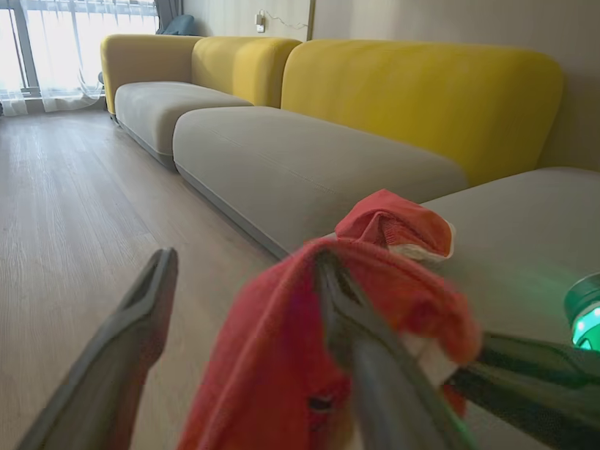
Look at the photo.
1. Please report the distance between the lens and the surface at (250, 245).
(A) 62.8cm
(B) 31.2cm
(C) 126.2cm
(C)
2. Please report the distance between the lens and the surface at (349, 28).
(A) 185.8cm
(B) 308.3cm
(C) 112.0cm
(A)
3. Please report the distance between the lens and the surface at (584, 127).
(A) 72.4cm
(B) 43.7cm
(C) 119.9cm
(C)
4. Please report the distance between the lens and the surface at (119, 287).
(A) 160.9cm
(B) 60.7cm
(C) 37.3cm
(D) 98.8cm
(D)
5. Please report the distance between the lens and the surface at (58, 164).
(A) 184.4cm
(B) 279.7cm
(A)
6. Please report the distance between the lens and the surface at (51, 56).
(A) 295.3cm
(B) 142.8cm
(A)
